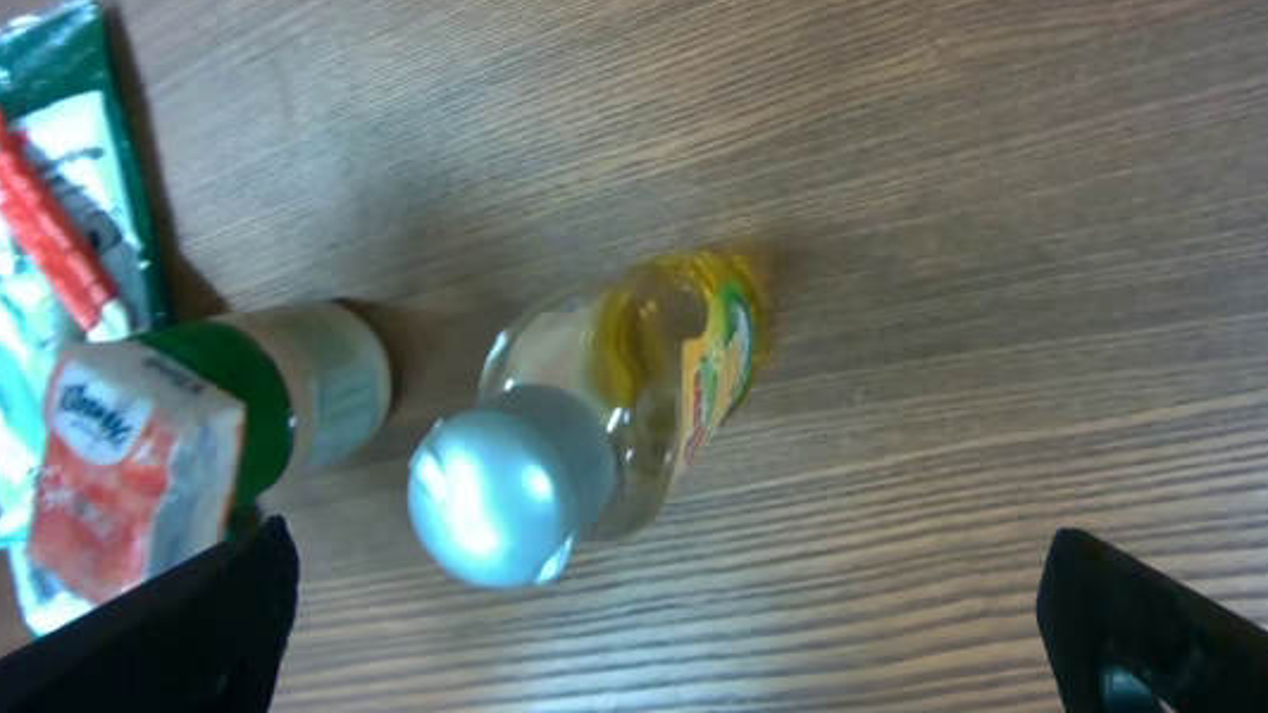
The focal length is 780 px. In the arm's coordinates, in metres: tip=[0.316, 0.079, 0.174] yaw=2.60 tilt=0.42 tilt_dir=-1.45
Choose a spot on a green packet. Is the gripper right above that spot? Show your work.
Green packet: at (36, 65)
Going straight down, the gripper lands at: (808, 328)
Offset right in the picture ≈ -0.346 m
Offset up in the picture ≈ 0.106 m
Picture right, in the arm's axes = (cos(yaw), sin(yaw)) = (cos(2.60), sin(2.60)) = (-0.857, 0.516)
Picture up, in the arm's axes = (-sin(yaw), cos(yaw)) = (-0.516, -0.857)
Move = offset right × picture right + offset up × picture up = -0.346 × (-0.857, 0.516) + 0.106 × (-0.516, -0.857) = (0.242, -0.269) m
Goal = tip + move = (0.316, 0.079) + (0.242, -0.269) = (0.558, -0.190) m
Distance to move = √(0.242² + (-0.269)²) = 0.362 m
Lined up (within 0.02 m)? 0.362 ≥ 0.02, so no
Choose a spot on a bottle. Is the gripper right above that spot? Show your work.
Bottle: at (618, 370)
Going straight down, the gripper lands at: (808, 328)
Offset right in the picture ≈ -0.028 m
Offset up in the picture ≈ 0.009 m, after correcting for the viewing angle (in raw pixels, the point is below the landing spot)
Picture right, in the arm's axes = (cos(yaw), sin(yaw)) = (cos(2.60), sin(2.60)) = (-0.857, 0.516)
Picture up, in the arm's axes = (-sin(yaw), cos(yaw)) = (-0.516, -0.857)
Move = offset right × picture right + offset up × picture up = -0.028 × (-0.857, 0.516) + 0.009 × (-0.516, -0.857) = (0.019, -0.022) m
Goal = tip + move = (0.316, 0.079) + (0.019, -0.022) = (0.335, 0.057) m
Distance to move = √(0.019² + (-0.022)²) = 0.029 m
Lined up (within 0.02 m)? 0.029 ≥ 0.02, so no
